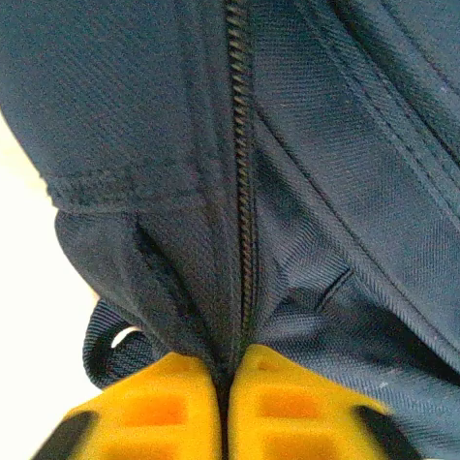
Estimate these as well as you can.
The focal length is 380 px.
Q: Measuring in pixels up from the bottom edge of the photo, is the dark strap at <107, 363> at a greater height than the zipper at <249, 244>?
A: no
Q: Which of the zipper at <249, 244> or the dark strap at <107, 363> survives longer if the picture is cropped upward from its bottom?
A: the zipper
Q: If the zipper at <249, 244> is handed over to where the dark strap at <107, 363> sits, which way does it travel in the image, right or left?
A: left
Q: To tow the dark strap at <107, 363> farther from the zipper at <249, 244>, which way should the robot drag it, right or left?
A: left
